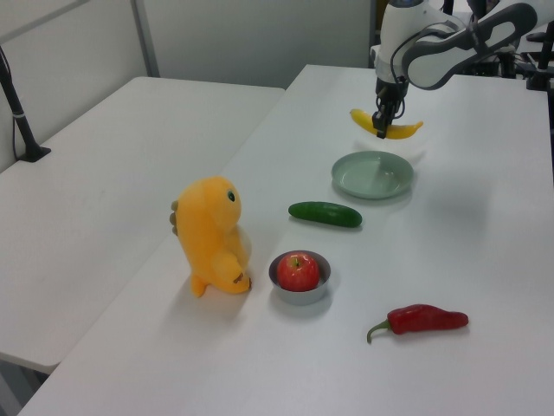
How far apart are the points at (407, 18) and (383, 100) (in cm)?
21.4
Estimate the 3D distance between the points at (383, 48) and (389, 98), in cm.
12.4
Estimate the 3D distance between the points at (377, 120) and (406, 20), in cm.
25.4
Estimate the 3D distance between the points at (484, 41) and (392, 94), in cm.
28.3
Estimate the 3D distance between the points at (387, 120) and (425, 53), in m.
0.285
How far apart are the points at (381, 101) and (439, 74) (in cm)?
23.0
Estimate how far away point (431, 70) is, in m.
1.026
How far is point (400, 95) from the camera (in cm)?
122.6
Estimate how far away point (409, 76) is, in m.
1.058
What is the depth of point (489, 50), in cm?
97.1
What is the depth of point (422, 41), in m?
1.044
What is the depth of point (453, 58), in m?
1.002
